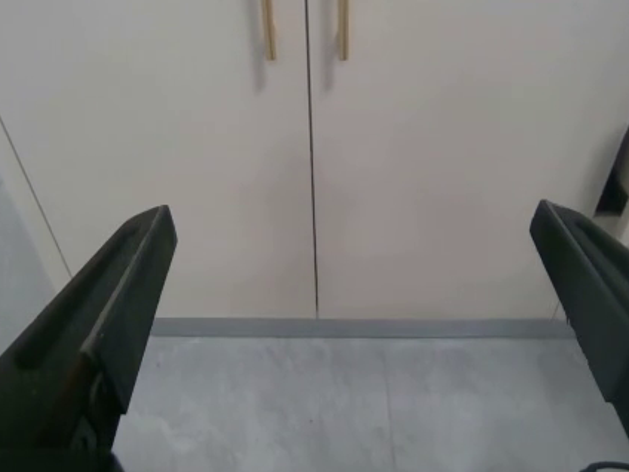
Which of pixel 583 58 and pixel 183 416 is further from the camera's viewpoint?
pixel 183 416

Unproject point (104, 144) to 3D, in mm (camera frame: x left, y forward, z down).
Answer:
(281, 645, -122)

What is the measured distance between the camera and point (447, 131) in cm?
63.1

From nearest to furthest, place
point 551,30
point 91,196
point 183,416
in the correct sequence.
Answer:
point 551,30, point 91,196, point 183,416

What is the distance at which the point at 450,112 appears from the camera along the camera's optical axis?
2.012ft

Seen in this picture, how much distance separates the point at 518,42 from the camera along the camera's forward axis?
557 millimetres

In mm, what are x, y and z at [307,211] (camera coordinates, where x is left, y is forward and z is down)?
(10, 718, -36)

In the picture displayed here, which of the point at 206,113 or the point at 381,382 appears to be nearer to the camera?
the point at 206,113

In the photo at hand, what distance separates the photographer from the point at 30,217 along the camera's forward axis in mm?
719

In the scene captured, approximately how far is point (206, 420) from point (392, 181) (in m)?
0.53

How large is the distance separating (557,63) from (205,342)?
2.475 ft

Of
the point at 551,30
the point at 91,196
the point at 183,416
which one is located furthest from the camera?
the point at 183,416

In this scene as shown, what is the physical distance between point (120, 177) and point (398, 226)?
409 millimetres

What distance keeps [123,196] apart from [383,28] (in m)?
0.42

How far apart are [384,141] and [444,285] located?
0.30 meters

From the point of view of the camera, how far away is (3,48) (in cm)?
56.5

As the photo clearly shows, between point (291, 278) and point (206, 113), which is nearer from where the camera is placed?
point (206, 113)

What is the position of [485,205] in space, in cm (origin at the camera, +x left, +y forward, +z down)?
(-25.2, 70.4, -4.5)

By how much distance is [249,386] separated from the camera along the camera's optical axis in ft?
2.90

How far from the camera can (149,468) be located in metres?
0.78

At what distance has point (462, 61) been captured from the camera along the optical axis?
1.878ft

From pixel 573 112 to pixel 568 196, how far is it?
13.5cm

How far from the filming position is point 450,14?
1.770 feet
